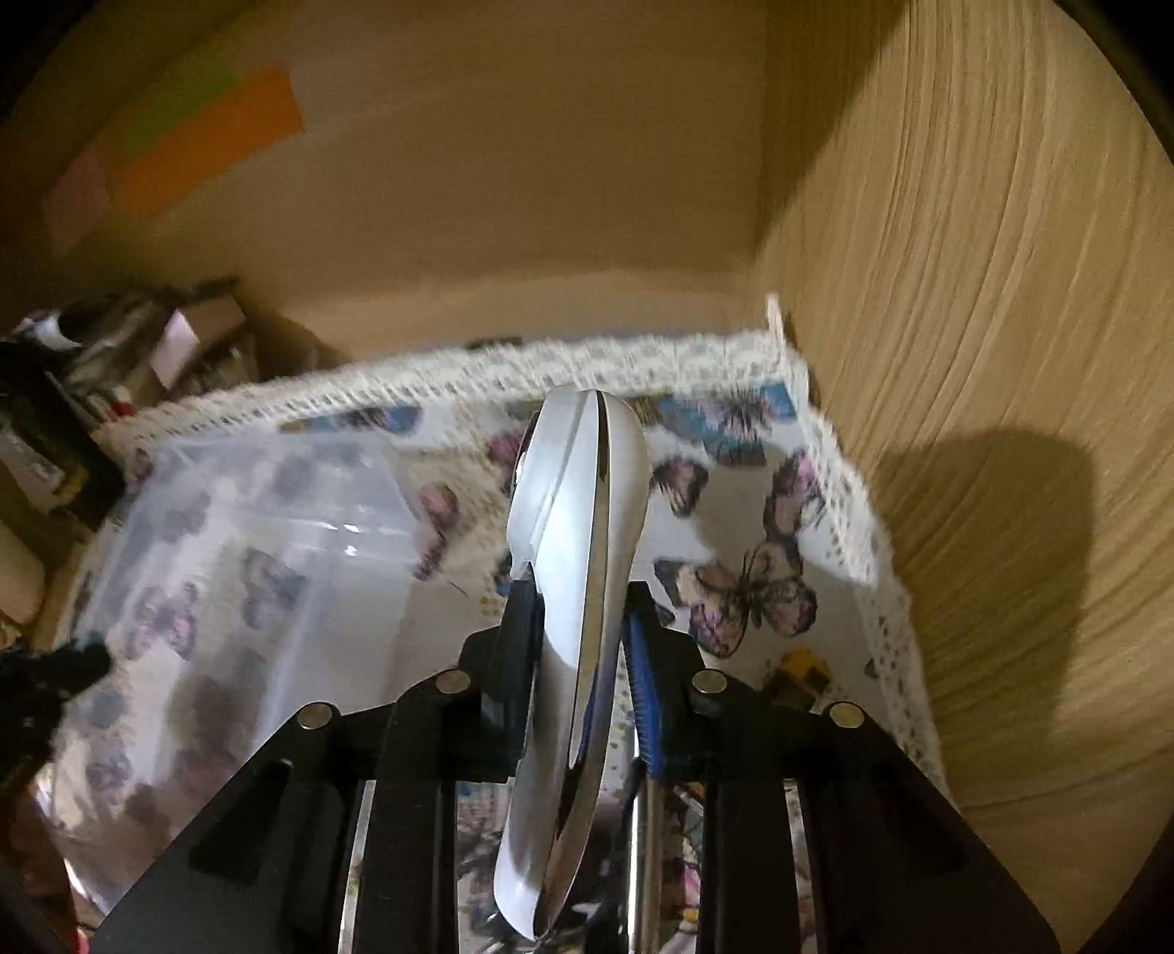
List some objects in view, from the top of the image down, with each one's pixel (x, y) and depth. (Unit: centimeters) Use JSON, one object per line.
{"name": "white butterfly tablecloth", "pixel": [739, 552], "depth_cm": 21.0}
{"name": "clear plastic container", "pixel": [250, 580], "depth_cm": 21.3}

